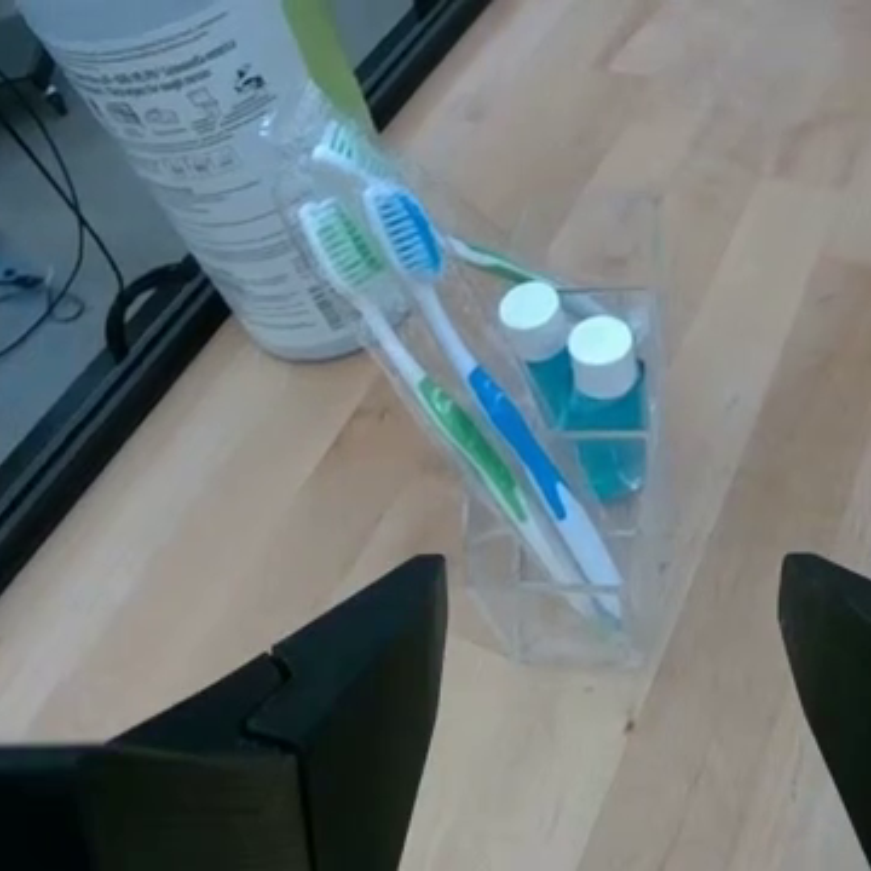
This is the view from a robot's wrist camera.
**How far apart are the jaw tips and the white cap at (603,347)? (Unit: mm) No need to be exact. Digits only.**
165

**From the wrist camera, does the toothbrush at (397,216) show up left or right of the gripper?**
left

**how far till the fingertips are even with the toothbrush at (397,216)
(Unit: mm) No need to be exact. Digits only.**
148

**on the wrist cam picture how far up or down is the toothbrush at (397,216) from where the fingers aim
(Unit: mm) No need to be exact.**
39 up

